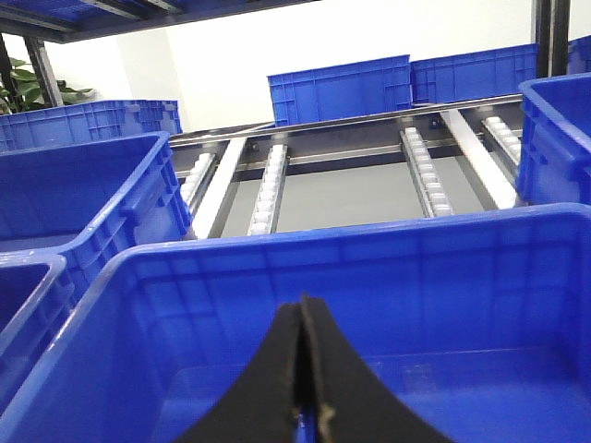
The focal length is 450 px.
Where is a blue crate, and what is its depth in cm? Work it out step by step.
Pixel: (364, 88)
Edges: (272, 102), (409, 81)
Apparent span = √((409 − 272)² + (102 − 81)²) = 139 px
Real span ≈ 42.1 cm
Depth = focal length × real span / apparent span = 450 × 42.1 / 139 = 136.3 cm
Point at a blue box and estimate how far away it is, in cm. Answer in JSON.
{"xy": [473, 76], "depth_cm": 166.1}
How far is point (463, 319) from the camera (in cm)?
44.5
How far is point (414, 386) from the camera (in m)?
0.45
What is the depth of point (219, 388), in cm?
47.9
